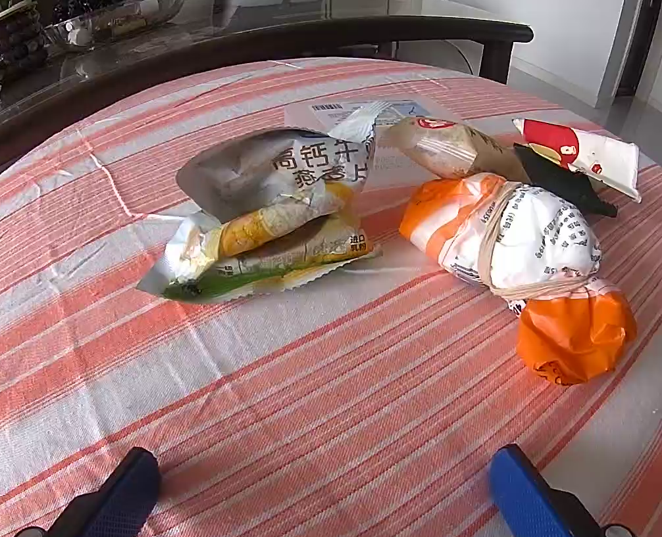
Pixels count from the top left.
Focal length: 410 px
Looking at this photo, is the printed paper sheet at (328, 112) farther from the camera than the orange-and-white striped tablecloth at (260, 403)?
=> Yep
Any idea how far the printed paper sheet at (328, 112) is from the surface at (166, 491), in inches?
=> Approximately 7.2 inches
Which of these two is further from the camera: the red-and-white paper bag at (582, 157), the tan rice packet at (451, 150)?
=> The red-and-white paper bag
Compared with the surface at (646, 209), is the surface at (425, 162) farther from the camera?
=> Nope
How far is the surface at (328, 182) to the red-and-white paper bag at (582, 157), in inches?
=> Approximately 6.6 inches
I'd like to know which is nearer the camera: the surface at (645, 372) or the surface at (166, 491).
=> The surface at (166, 491)
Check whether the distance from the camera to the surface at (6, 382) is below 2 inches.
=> Nope
